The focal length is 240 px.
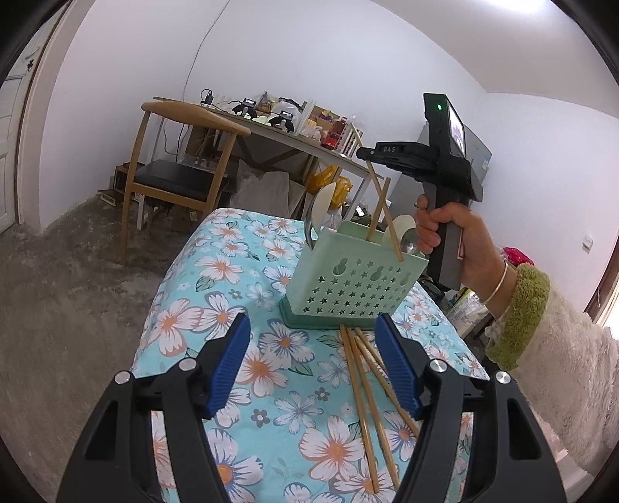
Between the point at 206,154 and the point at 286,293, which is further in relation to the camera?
the point at 206,154

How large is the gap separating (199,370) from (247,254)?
1.096ft

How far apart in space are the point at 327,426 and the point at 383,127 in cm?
262.5

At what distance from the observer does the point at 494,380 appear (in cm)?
6.3

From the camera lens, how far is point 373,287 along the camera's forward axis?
32.1cm

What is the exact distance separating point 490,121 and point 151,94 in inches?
140.76

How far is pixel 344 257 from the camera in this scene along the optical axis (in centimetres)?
27.4

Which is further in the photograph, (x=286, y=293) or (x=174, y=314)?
(x=286, y=293)

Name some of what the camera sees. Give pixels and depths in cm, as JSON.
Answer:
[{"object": "floral-clothed desk", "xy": [216, 271], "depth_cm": 31.2}, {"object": "mint-green perforated plastic utensil holder", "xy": [356, 279], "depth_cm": 30.0}]

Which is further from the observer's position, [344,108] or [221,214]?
[344,108]

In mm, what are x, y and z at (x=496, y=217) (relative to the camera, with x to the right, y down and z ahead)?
(1879, -441, 1833)

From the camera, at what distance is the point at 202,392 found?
0.068 meters

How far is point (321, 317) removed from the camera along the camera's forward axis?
0.319 meters

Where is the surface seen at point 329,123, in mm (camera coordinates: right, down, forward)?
(168, -1197, 1817)

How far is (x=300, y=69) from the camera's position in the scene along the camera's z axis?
1.745m

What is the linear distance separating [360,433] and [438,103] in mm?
362

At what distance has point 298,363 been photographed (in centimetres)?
25.4

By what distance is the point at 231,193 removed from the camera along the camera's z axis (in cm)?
131.7
